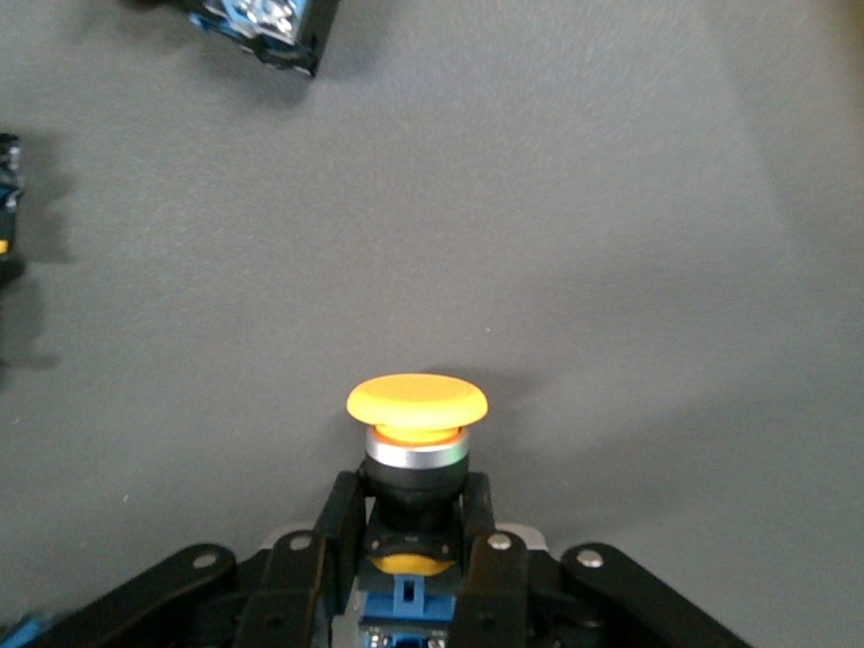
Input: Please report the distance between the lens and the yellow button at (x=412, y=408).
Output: about 13.8 centimeters
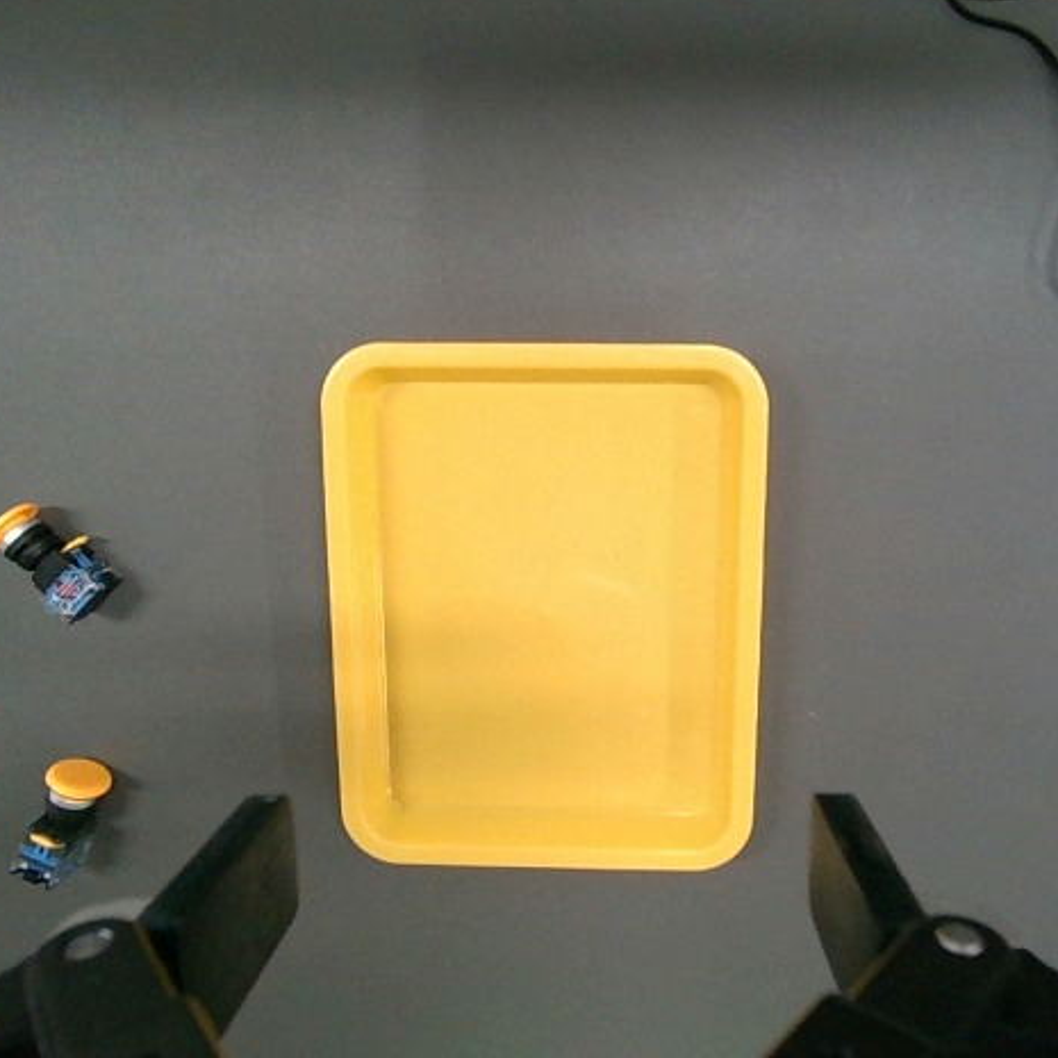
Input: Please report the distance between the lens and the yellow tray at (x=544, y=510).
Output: about 55.9 centimeters
